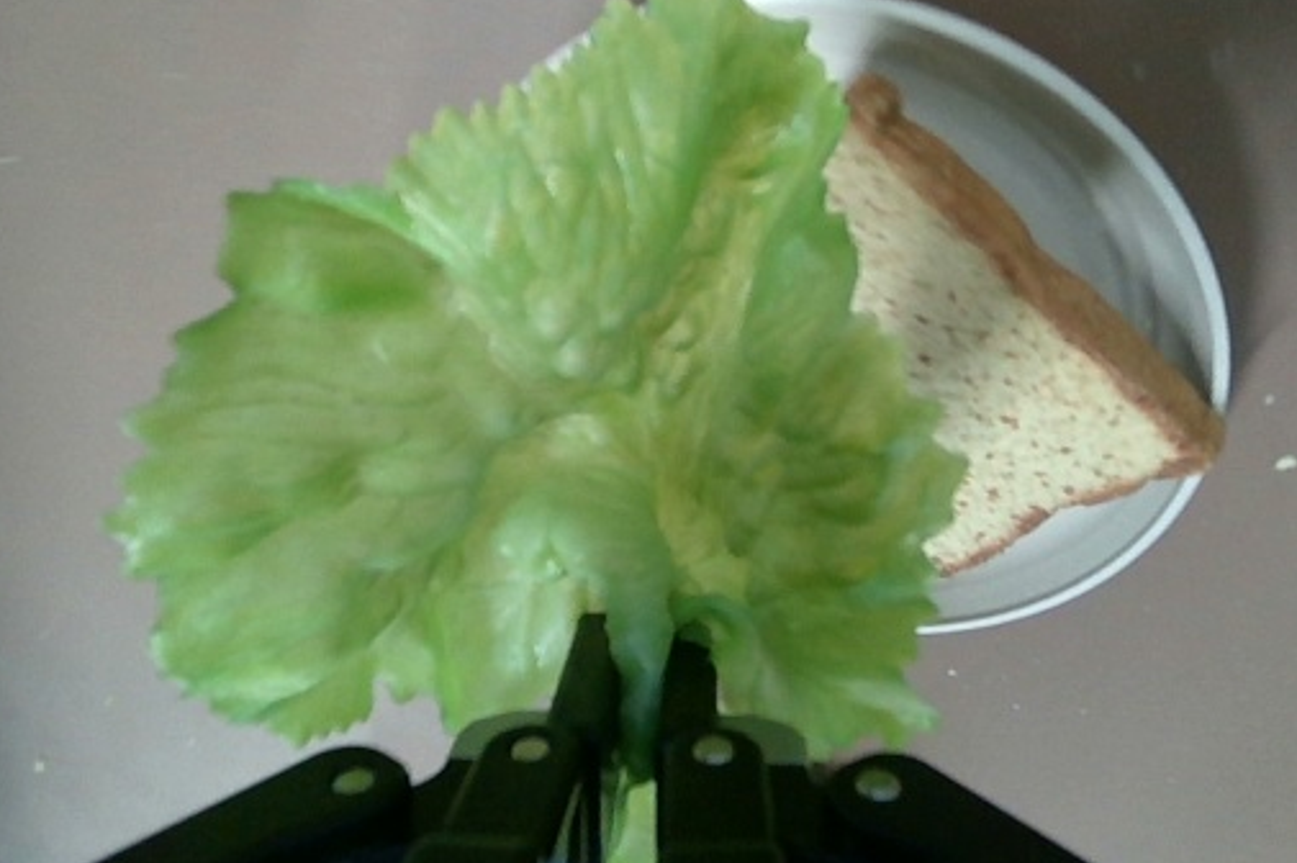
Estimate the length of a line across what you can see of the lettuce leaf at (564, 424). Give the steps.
Physical size ≈ 11.4 cm
Opposite edges: (129, 566), (872, 324)
Size in pixels = √((872 - 129)² + (566 - 324)²) = 781 px
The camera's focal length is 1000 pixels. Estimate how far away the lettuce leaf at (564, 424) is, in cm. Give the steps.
Depth = focal length × physical size / size in pixels = 1000 × 11.4 / 781 = 14.6 cm
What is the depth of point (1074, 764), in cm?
35.0
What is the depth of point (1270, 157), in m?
0.22
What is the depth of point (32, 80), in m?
0.33
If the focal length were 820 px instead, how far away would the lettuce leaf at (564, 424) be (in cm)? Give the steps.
Depth = focal length × physical size / size in pixels = 820 × 11.4 / 781 = 12.0 cm
